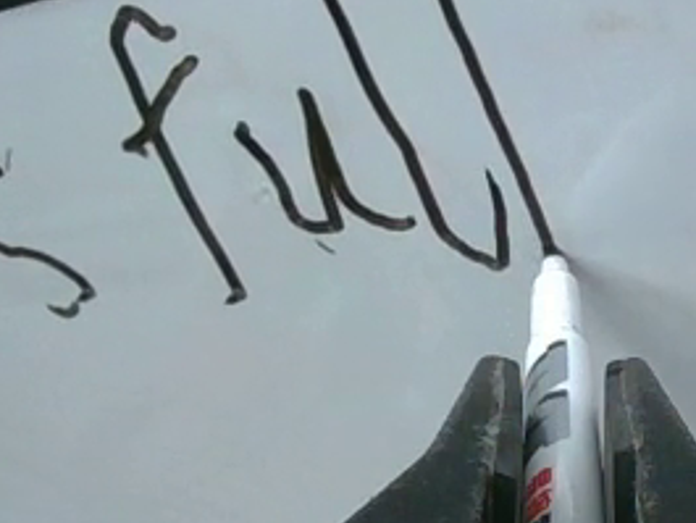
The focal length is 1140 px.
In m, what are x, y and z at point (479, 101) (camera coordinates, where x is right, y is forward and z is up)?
(0.022, 0.187, 0.026)

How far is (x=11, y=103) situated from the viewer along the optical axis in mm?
222

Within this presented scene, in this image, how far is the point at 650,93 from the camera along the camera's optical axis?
0.575 feet

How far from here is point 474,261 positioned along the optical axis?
0.668 ft

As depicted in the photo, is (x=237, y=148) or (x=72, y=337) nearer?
(x=237, y=148)

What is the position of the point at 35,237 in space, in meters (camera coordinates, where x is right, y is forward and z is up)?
(-0.059, 0.237, 0.005)

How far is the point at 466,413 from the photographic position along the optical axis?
5.54 inches

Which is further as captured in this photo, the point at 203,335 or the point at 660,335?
the point at 203,335

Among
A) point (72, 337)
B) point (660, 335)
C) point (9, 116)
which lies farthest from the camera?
point (72, 337)

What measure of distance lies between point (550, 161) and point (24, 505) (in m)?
0.160

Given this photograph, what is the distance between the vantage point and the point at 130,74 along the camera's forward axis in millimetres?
210

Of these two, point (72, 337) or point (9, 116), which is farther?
point (72, 337)

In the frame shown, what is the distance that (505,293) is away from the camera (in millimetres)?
205

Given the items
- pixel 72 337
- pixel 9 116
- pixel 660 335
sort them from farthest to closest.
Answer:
pixel 72 337 → pixel 9 116 → pixel 660 335

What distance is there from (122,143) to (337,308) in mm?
49

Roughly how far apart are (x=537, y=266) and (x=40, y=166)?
9.5 centimetres

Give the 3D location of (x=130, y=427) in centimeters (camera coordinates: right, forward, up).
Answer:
(-4.5, 25.7, -3.5)

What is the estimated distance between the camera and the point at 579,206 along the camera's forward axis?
190mm

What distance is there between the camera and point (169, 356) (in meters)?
0.242

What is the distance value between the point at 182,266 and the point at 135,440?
4.9cm

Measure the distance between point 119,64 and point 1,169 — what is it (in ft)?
0.124

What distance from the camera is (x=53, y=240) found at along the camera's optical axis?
0.776 ft

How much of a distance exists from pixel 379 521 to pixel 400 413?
0.396ft
